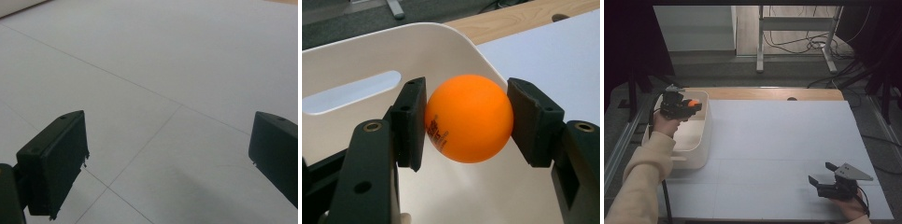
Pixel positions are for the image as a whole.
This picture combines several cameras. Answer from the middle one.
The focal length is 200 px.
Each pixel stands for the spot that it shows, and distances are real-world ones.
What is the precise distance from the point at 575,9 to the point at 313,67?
0.556 m

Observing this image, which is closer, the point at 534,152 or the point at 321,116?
the point at 534,152

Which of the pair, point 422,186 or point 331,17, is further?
point 331,17

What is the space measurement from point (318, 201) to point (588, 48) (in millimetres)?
453

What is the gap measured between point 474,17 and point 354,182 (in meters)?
0.445

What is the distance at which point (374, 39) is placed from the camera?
0.474 ft

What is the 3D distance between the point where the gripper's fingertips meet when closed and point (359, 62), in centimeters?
9.3

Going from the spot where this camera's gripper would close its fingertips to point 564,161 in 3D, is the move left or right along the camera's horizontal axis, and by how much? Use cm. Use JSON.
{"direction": "right", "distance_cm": 3.5}

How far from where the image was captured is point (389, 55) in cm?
16.0

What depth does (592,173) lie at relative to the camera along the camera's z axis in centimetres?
5.3

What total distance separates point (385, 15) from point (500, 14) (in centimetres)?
124.4

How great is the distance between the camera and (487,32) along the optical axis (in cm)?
40.9

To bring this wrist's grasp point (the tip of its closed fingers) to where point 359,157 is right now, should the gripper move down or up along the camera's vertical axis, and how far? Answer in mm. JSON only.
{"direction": "down", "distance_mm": 18}

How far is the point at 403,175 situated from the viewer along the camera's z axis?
0.232 metres

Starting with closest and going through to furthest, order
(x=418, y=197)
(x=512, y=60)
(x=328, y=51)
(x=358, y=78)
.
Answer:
(x=328, y=51)
(x=358, y=78)
(x=418, y=197)
(x=512, y=60)

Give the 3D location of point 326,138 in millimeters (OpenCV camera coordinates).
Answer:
(-119, 26, 195)

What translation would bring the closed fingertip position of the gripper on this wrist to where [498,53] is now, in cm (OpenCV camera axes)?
(7.6, -9.6, 23.9)

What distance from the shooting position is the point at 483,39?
0.396 m

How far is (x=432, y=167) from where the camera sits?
23.9 cm

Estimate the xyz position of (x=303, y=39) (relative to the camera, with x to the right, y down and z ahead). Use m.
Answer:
(-0.923, -0.452, 1.268)

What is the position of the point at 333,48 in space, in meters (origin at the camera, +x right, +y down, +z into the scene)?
(-0.078, -0.042, 0.134)

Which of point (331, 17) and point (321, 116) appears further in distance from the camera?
point (331, 17)

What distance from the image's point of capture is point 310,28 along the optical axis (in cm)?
131.9

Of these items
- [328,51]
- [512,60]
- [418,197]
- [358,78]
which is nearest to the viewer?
[328,51]

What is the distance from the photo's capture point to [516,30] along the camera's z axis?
1.371 ft

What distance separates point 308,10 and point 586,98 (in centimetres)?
175.2

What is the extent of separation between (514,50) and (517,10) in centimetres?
16.1
